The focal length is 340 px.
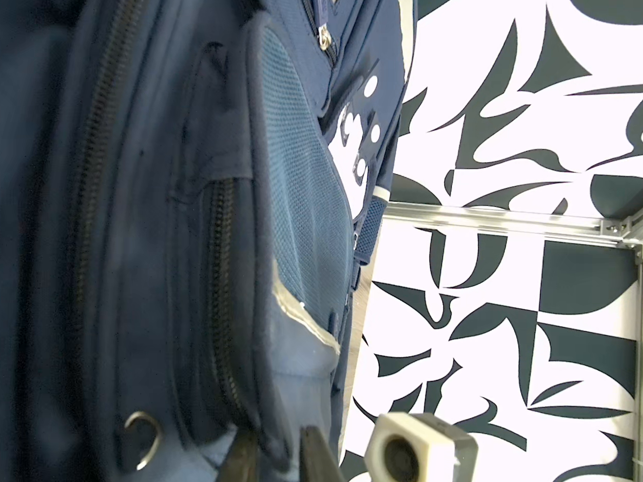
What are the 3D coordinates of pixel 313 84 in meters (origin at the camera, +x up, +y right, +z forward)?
(0.076, -0.006, 0.185)

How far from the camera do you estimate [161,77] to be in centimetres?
7.9

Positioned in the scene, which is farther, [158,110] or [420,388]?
[420,388]

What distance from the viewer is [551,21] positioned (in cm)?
37.2

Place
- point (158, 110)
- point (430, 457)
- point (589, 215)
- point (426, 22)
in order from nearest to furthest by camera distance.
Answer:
point (158, 110), point (430, 457), point (426, 22), point (589, 215)

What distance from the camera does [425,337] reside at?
729mm

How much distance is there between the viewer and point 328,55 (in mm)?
195

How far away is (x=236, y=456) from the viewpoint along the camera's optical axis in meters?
0.08

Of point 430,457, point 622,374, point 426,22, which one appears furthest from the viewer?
point 622,374

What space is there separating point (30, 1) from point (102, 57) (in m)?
0.02

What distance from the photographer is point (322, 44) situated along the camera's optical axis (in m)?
0.18

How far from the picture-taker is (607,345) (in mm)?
652

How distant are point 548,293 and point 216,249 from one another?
0.76 m

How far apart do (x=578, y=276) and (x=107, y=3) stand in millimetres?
809

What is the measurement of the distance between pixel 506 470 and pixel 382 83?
65.6 cm

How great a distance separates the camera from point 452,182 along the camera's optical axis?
68.0cm

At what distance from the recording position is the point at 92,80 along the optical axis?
0.225ft

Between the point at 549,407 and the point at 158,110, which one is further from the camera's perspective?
the point at 549,407

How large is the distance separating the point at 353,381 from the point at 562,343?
373mm

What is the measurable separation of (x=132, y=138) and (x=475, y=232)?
0.78m

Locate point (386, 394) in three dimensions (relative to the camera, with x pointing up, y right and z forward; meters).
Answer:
(-0.293, 0.126, 0.715)

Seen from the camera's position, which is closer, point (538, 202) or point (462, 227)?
point (538, 202)

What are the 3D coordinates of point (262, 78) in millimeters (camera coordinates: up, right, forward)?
(43, -17, 97)
